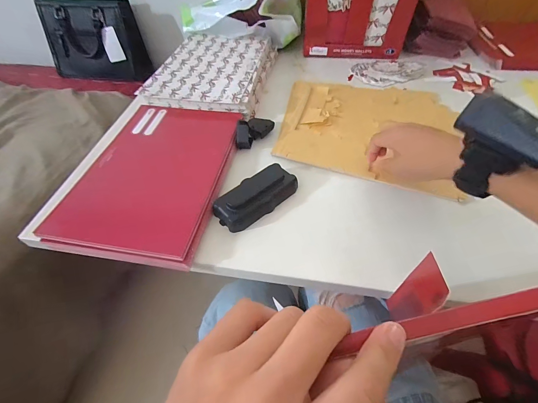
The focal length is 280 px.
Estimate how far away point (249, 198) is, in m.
0.332
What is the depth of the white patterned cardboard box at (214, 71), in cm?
53.1
